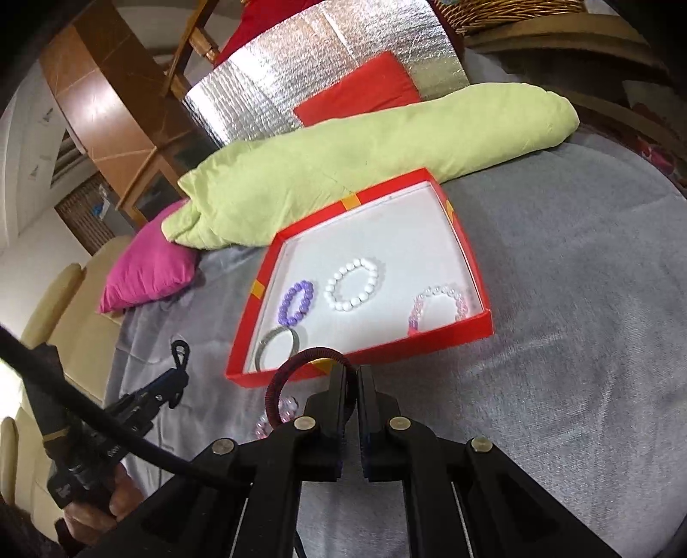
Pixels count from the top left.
**Question:** Q: distance between the spot at pixel (213,269) and the spot at pixel (363,144) (millimetres)? Number only.
**Answer:** 459

**Question:** In this image, which is closer: the spot at pixel (213,176) or the spot at pixel (363,144)?
**Answer:** spot at pixel (363,144)

**Question:** Please report the distance between the lens and the spot at pixel (213,269). Use millimetres. Number only.
**Answer:** 591

**Question:** How far from the spot at pixel (213,176) is the spot at pixel (505,120) (millimetres)? Number only.
**Answer:** 567

**Question:** Relative to the camera, is the spot at pixel (199,275) farther off than the spot at pixel (305,269)? Yes or no?
**Answer:** yes

**Question:** What's the z-distance of the spot at pixel (505,120) from the camera (millimetres)? Number only.
**Answer:** 255

**Question:** Can you measure the spot at pixel (305,269) to the spot at pixel (199,275) (millimetres)? Number only.
**Answer:** 416

